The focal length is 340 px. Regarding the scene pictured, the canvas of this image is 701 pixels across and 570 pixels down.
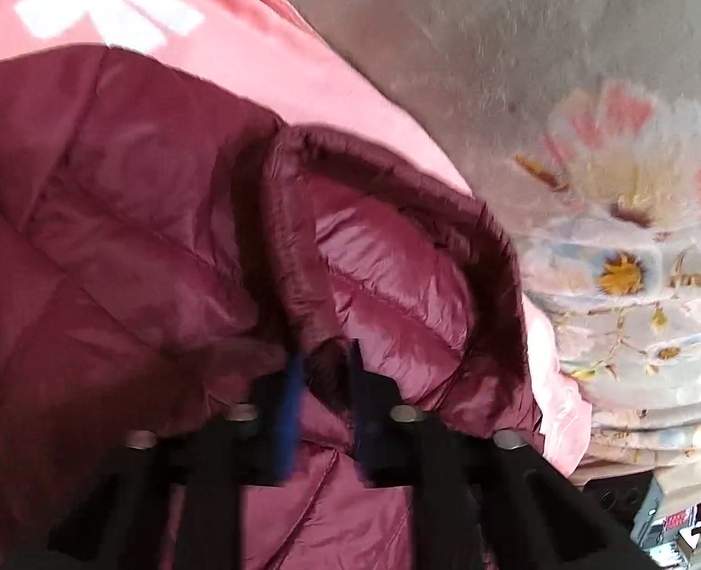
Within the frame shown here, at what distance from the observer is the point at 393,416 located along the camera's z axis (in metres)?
0.079

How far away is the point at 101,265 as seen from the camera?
0.286 ft

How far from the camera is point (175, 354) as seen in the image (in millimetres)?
105

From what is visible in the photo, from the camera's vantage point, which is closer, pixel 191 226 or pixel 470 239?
pixel 191 226

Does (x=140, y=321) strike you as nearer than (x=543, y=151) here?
Yes

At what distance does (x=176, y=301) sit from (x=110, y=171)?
0.171 feet

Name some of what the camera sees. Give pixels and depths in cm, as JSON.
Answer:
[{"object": "pink blanket", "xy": [272, 53], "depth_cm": 17.2}, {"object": "maroon quilted jacket", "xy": [81, 234], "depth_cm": 8.2}]

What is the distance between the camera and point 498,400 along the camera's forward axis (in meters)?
0.214

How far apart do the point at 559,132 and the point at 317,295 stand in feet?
0.680

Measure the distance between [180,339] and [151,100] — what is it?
0.090 m

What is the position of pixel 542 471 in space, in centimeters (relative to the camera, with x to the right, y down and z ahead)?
(4.4, 4.3, 5.8)

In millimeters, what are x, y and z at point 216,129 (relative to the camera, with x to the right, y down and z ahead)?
(-52, -61, 114)

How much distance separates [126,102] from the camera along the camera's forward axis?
0.089 m

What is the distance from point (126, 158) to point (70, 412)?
0.291 feet

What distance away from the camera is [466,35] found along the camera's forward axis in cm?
15.4

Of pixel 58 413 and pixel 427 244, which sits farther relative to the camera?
pixel 427 244

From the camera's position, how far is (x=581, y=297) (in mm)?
377

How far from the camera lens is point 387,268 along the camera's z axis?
0.180m
